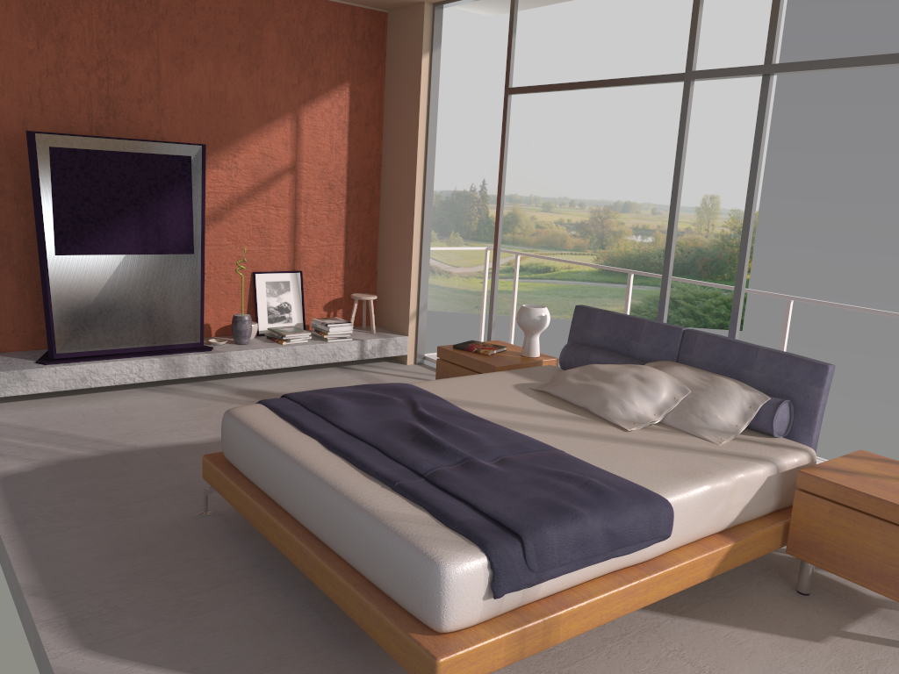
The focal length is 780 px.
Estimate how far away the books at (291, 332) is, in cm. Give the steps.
Endpoints: (270, 333), (308, 330)
True size ≈ 32.6 cm
Size in the image = √((308 − 270)² + (333 − 330)²) = 38 px
Depth = focal length × true size ÷ size in the image = 780 × 32.6 ÷ 38 = 669.2 cm
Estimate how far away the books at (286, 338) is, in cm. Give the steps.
Endpoints: (264, 335), (311, 337)
True size ≈ 40.1 cm
Size in the image = √((311 − 264)² + (337 − 335)²) = 47 px
Depth = focal length × true size ÷ size in the image = 780 × 40.1 ÷ 47 = 665.5 cm
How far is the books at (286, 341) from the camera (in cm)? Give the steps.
Endpoints: (267, 339), (309, 340)
True size ≈ 35.9 cm
Size in the image = √((309 − 267)² + (340 − 339)²) = 42 px
Depth = focal length × true size ÷ size in the image = 780 × 35.9 ÷ 42 = 666.7 cm
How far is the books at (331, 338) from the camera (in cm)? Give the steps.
Endpoints: (312, 336), (352, 339)
True size ≈ 36.2 cm
Size in the image = √((352 − 312)² + (339 − 336)²) = 40 px
Depth = focal length × true size ÷ size in the image = 780 × 36.2 ÷ 40 = 705.9 cm
